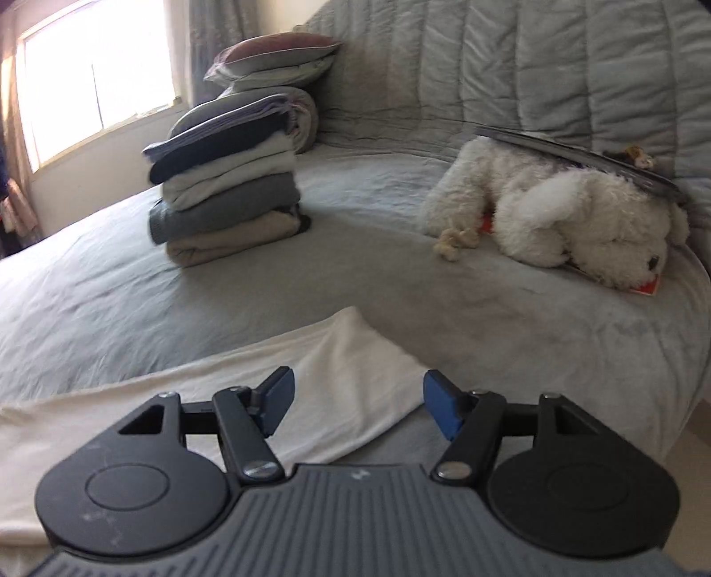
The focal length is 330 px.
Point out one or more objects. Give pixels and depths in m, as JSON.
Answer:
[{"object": "fluffy white toy dog", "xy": [565, 218], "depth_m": 0.221}]

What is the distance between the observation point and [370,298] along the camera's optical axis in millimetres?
270

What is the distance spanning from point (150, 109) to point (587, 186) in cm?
287.3

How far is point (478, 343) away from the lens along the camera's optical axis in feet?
0.670

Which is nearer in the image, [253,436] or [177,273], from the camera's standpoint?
[253,436]

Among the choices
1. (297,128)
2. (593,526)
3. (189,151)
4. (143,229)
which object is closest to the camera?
(593,526)

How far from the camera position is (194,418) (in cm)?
8.0

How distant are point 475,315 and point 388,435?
113mm

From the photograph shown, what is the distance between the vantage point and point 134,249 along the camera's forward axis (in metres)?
0.521

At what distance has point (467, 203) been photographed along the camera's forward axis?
0.335 meters

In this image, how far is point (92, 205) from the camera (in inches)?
74.52

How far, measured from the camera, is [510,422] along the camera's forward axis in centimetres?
7.9

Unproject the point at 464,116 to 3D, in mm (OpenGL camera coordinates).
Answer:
(209, 351, -557)

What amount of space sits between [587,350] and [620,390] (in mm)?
39

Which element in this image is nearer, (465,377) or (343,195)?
(465,377)

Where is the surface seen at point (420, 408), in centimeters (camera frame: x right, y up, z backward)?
(3.4, -6.2, -17.0)

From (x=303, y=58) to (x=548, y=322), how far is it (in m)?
1.151

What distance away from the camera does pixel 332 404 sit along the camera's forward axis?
0.601 feet
